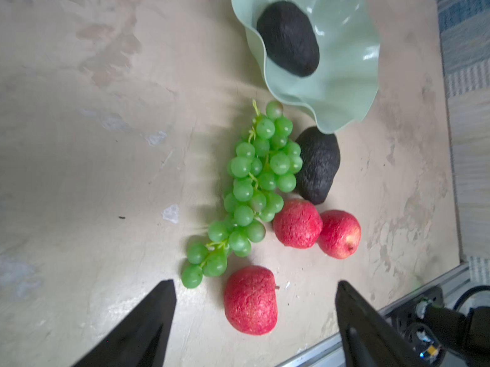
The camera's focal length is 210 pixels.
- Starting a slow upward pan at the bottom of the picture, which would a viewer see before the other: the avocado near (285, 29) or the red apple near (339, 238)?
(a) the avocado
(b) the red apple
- b
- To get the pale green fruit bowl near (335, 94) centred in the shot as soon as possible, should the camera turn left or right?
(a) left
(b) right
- b
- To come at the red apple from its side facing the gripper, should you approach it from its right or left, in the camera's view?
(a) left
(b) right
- a
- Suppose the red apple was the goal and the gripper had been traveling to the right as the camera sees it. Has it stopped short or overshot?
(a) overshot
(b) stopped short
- b
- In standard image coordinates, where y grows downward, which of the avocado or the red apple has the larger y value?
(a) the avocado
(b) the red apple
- b
